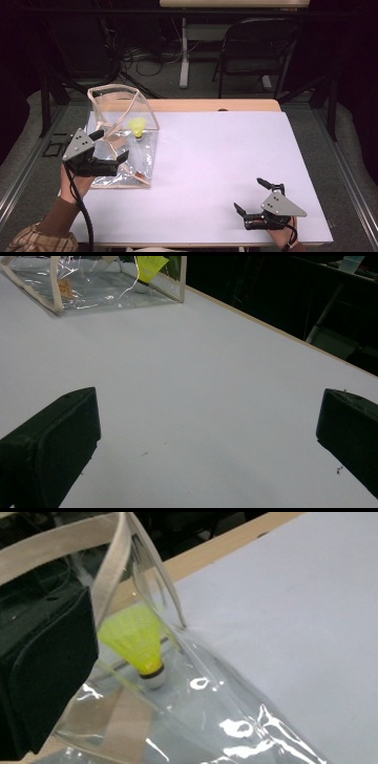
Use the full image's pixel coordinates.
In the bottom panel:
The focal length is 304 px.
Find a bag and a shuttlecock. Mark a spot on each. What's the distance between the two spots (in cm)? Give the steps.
Bag: pixel (207, 707), depth ≈ 28.3 cm
Shuttlecock: pixel (136, 641), depth ≈ 29.1 cm
Difference in the image plane ≈ 9.2 cm
Depth difference = 29.1 - 28.3 = 0.8 cm
Straight-line distance = √(difference in the image plane² + depth difference²) = √(9.2² + 0.8²) = 9.2 cm
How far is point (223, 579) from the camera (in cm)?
45.1
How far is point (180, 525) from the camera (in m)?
1.19
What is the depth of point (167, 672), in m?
0.32
